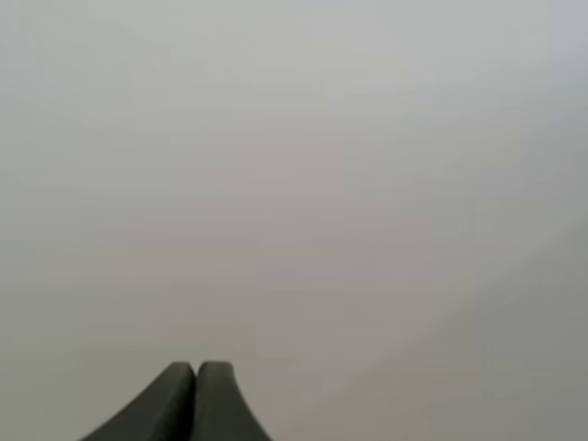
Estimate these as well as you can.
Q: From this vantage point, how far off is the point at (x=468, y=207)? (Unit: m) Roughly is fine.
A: roughly 0.42 m
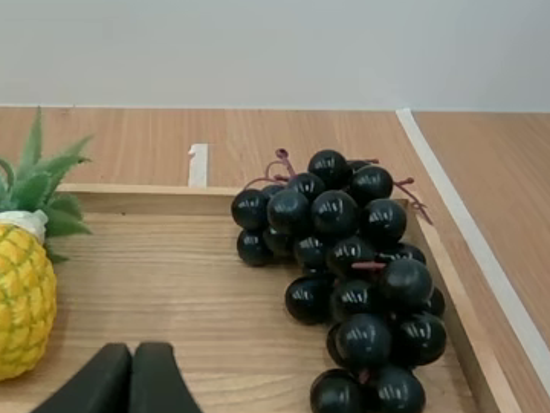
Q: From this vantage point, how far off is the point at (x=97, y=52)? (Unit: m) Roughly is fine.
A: roughly 0.45 m
